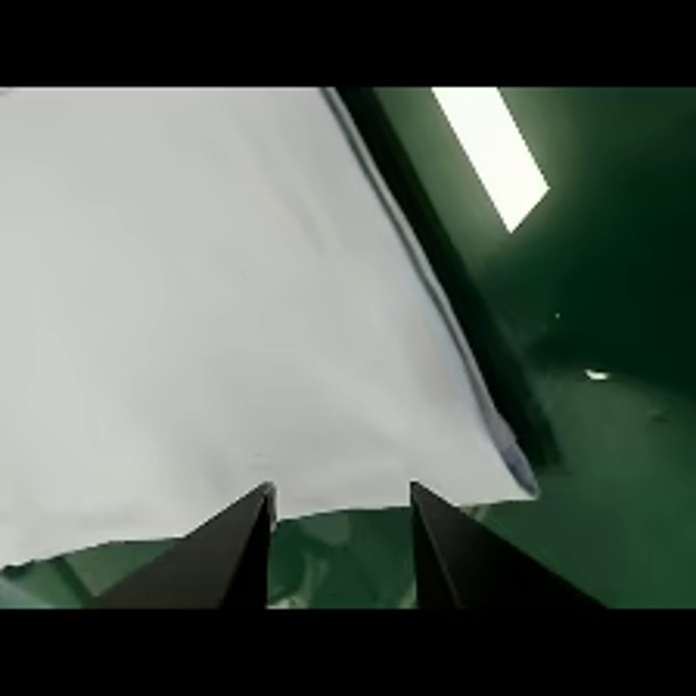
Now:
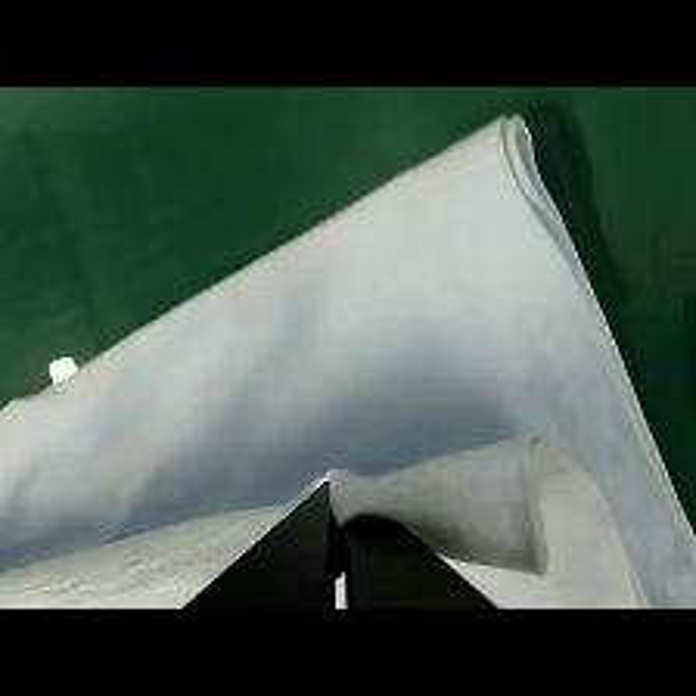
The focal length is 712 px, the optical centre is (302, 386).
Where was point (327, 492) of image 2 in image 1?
on the gripper
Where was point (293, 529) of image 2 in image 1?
on the gripper
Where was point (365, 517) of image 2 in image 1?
on the gripper
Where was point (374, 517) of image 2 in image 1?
on the gripper
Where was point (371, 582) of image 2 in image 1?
on the gripper
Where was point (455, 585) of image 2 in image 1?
on the gripper
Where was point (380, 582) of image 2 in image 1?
on the gripper
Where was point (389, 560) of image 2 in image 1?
on the gripper
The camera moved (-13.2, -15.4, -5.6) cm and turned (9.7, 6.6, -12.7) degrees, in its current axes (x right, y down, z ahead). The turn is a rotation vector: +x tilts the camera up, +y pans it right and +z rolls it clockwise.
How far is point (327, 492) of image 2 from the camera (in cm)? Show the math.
Match in image 1: it moves with the camera, so can't triangulate
Depth ≈ 15.7 cm
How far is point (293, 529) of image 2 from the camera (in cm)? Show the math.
Match in image 1: it moves with the camera, so can't triangulate
Depth ≈ 13.7 cm
